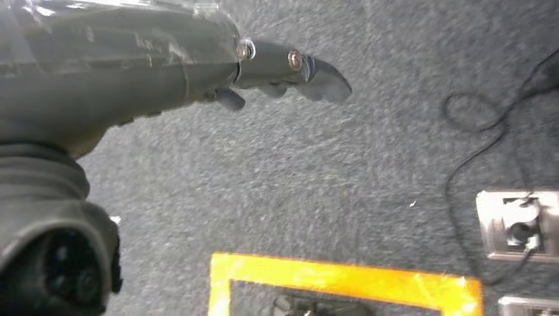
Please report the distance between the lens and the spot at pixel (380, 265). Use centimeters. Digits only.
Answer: 53.4
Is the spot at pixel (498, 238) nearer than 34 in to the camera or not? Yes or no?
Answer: yes
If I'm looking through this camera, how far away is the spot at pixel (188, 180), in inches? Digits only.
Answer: 26.6
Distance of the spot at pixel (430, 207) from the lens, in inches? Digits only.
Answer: 20.7
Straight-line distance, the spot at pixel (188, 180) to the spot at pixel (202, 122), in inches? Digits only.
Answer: 5.7
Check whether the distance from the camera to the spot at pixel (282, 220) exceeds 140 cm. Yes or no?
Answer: no
